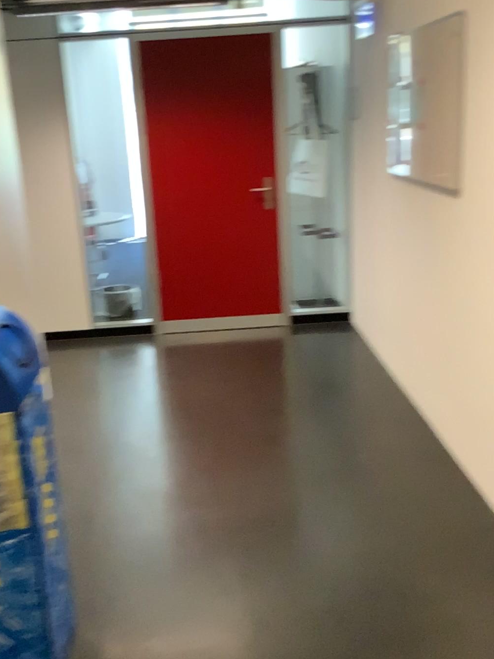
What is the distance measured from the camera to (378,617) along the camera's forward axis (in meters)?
2.48

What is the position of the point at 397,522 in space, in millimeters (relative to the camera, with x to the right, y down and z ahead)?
(586, 752, 3048)

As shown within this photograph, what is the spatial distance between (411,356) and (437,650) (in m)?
1.83

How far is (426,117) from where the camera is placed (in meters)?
3.24

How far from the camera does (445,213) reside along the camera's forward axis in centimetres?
347

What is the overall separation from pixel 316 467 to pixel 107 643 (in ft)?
4.68

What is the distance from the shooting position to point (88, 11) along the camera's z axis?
445cm

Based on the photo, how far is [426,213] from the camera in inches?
144

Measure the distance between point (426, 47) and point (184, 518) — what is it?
85.2 inches

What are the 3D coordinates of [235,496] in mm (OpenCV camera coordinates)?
(-49, 714, 3317)

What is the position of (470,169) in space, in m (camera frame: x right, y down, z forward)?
(0.88, -0.63, 3.08)

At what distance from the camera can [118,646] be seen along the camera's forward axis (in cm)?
238

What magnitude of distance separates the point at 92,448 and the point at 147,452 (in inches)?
11.5

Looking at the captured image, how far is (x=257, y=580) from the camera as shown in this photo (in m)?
2.70

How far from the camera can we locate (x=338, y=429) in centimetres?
395

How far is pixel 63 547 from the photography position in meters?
2.65
